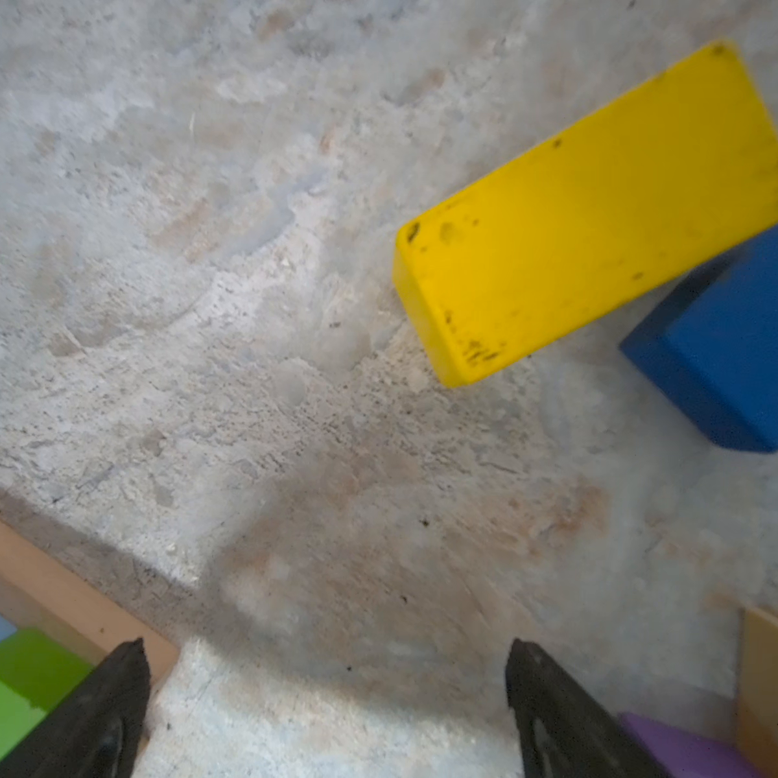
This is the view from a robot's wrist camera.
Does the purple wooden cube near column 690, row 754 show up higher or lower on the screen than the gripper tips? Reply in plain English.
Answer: The purple wooden cube near column 690, row 754 is lower in the picture.
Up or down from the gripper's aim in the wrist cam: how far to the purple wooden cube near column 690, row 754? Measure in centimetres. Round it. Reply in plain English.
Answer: In the eye-in-hand camera, the up/down gap between the gripper's aim and the purple wooden cube near column 690, row 754 is 1 cm down.
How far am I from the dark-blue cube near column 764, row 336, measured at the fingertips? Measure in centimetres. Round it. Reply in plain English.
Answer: Straight-line range from the fingertips to the dark-blue cube near column 764, row 336: 11 cm.
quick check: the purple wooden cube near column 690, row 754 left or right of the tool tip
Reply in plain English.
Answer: The lateral correction needed for the purple wooden cube near column 690, row 754 is to the right.
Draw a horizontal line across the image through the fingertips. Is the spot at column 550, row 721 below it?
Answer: Yes.
